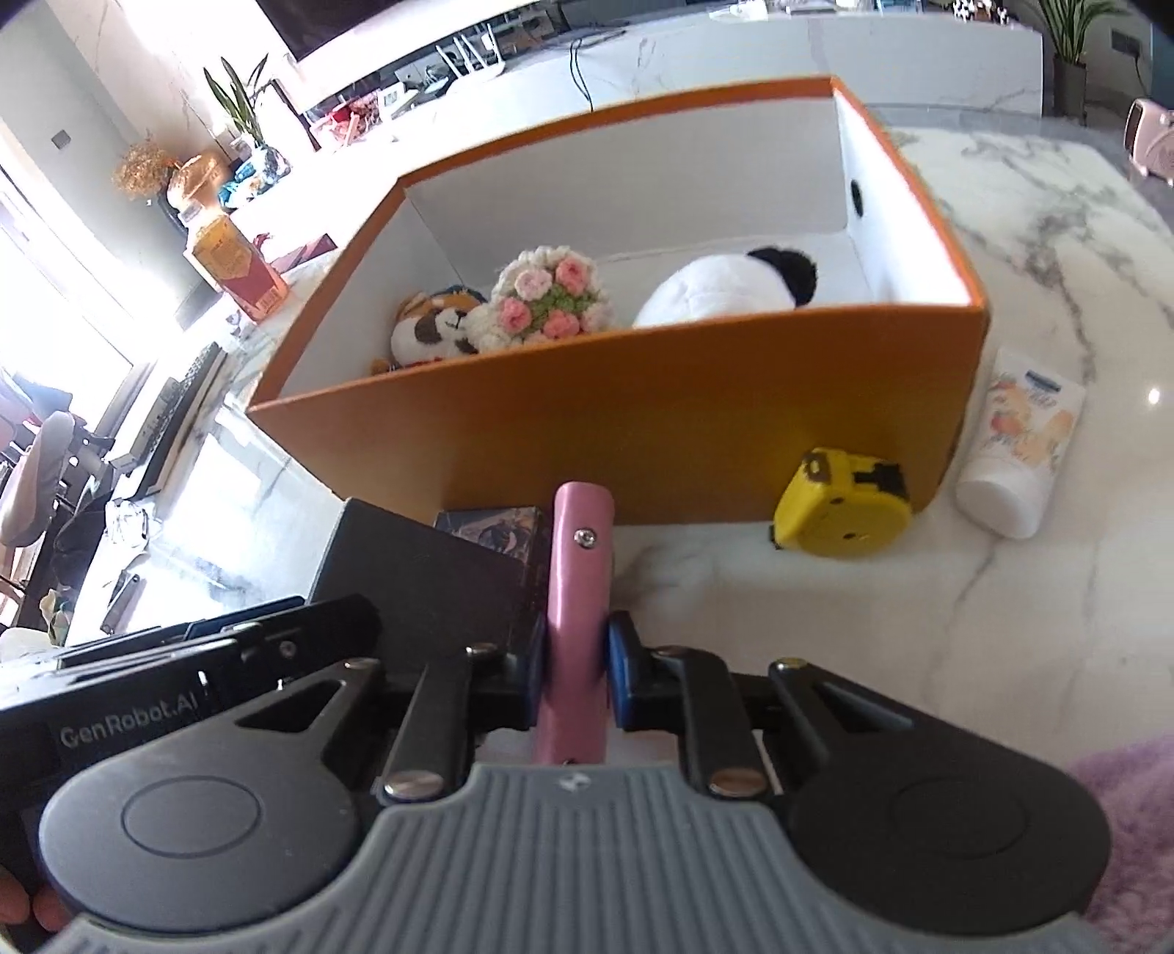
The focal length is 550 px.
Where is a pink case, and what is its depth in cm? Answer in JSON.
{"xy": [572, 713], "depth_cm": 11.5}
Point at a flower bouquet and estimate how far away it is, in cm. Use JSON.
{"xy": [548, 296], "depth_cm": 25.9}
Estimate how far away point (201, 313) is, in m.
2.101
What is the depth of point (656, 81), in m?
1.244
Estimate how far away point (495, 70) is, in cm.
132.1
